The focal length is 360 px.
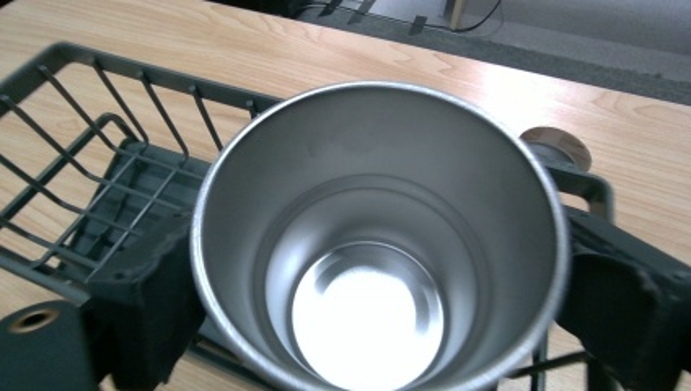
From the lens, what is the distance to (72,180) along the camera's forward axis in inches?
9.77

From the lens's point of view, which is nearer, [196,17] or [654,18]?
[196,17]

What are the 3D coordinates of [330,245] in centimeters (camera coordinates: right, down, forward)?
(-0.5, 1.6, 11.3)

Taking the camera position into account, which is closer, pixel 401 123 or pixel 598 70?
pixel 401 123

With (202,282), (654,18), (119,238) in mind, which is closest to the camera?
(202,282)

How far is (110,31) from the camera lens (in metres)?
0.345

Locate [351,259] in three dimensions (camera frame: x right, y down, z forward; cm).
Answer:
(0.2, 2.1, 11.5)

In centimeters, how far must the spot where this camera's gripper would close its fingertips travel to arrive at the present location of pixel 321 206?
1.8

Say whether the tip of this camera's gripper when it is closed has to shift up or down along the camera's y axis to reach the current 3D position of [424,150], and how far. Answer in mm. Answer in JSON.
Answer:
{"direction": "up", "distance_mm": 18}

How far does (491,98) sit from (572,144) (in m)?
0.069

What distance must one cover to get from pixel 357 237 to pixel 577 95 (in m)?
0.265

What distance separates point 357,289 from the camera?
11.1cm

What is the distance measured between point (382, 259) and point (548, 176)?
0.058m

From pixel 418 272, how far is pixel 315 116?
0.184ft

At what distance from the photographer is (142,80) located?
0.153 metres

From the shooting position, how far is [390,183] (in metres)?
0.101

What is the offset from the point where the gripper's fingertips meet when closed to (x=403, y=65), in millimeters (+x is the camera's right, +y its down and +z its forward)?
(42, -119, 195)

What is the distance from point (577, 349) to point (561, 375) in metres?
0.017

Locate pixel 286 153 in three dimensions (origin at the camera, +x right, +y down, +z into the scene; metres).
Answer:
(-0.015, -0.010, 0.090)

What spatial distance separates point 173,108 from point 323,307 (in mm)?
246

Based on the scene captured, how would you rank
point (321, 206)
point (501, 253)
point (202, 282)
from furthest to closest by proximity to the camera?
point (321, 206), point (501, 253), point (202, 282)

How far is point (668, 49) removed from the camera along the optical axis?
53.78 inches

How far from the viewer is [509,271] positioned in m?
0.080

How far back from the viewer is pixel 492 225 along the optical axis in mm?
85

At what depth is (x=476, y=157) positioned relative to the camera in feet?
0.275

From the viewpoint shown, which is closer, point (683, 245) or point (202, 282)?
point (202, 282)

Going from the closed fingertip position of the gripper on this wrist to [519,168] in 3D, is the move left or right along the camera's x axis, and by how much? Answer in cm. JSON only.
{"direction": "right", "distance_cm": 2.8}
